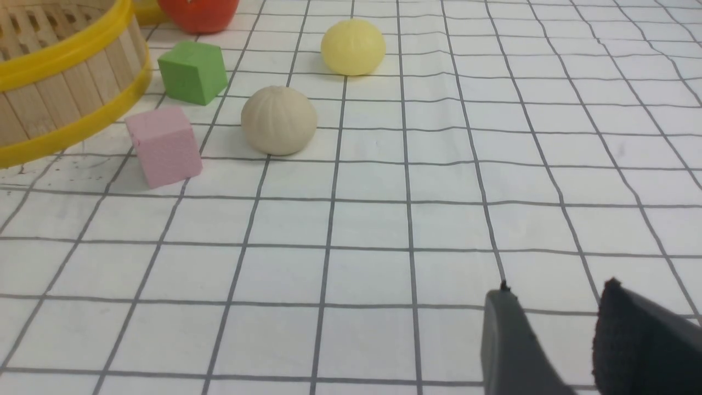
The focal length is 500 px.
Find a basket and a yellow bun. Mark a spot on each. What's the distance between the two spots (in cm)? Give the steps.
Basket: at (74, 51), depth ≈ 33.2 cm
Yellow bun: at (352, 41), depth ≈ 40.6 cm
Difference in the image plane ≈ 18.6 cm
Depth difference = 40.6 - 33.2 = 7.4 cm
Straight-line distance = √(difference in the image plane² + depth difference²) = √(18.6² + 7.4²) = 20.0 cm
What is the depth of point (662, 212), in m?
0.311
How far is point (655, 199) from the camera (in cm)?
31.9
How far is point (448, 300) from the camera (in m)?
0.261
